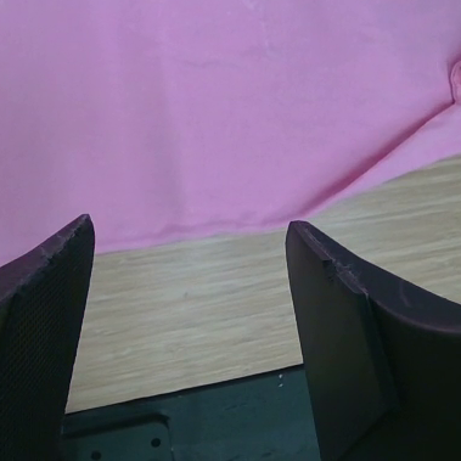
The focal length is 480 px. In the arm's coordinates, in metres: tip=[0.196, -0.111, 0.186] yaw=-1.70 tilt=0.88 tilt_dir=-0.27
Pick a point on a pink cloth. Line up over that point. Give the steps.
Pink cloth: pixel (174, 58)
Spot straight below the gripper: (152, 195)
Error right in the image ~ 0.014 m
Error up in the image ~ 0.092 m
Image right, in the arm's axes = (cos(yaw), sin(yaw)) = (cos(-1.70), sin(-1.70)) = (-0.129, -0.992)
Image up, in the arm's axes = (-sin(yaw), cos(yaw)) = (0.992, -0.129)
Move = error right * image right + error up * image up = 0.014 * (-0.129, -0.992) + 0.092 * (0.992, -0.129) = (0.089, -0.026) m
New position = tip + move = (0.196, -0.111) + (0.089, -0.026) = (0.285, -0.137) m
Length of the move = sqrt(0.089**2 + (-0.026)**2) = 0.093 m
Lined up already (within 0.02 m)? 0.093 >= 0.02, so no
